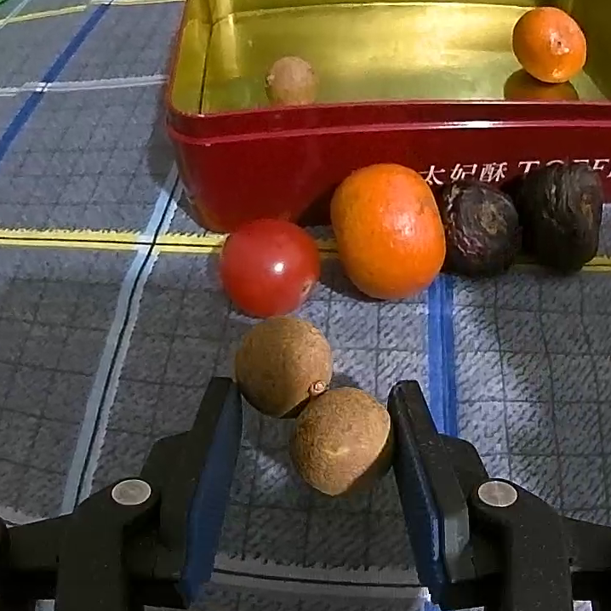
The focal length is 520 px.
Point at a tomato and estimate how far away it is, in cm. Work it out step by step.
Pixel: (269, 266)
Opposite edges: (219, 277), (319, 258)
Apparent span = √((319 - 219)² + (277 - 258)²) = 102 px
Real span ≈ 3.0 cm
Depth = focal length · real span / apparent span = 520 · 3.0 / 102 = 15.3 cm
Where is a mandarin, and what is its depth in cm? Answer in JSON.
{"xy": [550, 45], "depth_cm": 22.3}
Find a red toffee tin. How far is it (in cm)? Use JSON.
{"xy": [446, 158], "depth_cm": 16.9}
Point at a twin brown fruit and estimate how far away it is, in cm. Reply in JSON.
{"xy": [284, 367], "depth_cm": 11.2}
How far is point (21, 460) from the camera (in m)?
0.137
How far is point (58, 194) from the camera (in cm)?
20.7
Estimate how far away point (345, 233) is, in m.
0.149
